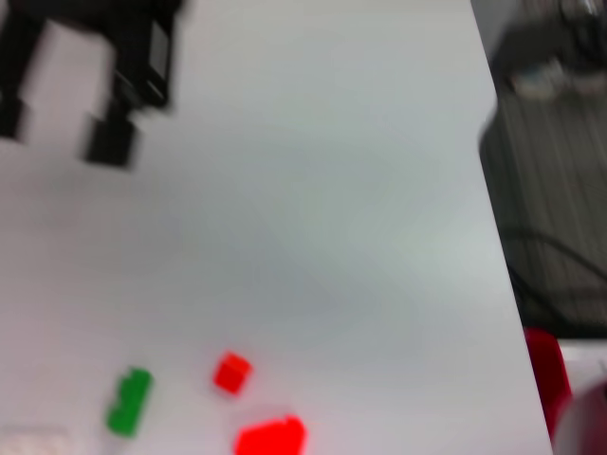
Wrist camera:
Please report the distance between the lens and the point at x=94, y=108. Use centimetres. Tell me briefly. 37.8 centimetres, roughly.
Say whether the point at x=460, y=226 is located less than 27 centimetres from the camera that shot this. nope
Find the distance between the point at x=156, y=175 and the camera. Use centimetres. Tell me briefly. 35.4 centimetres, roughly.
